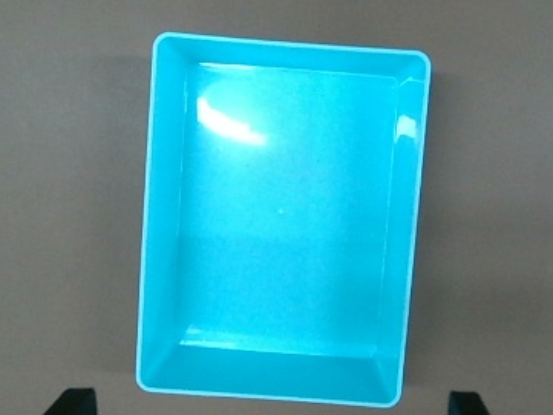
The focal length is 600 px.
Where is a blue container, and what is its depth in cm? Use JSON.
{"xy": [282, 178], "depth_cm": 62.1}
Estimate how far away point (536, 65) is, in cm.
61.4
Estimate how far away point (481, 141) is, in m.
0.619
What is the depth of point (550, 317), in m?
0.632
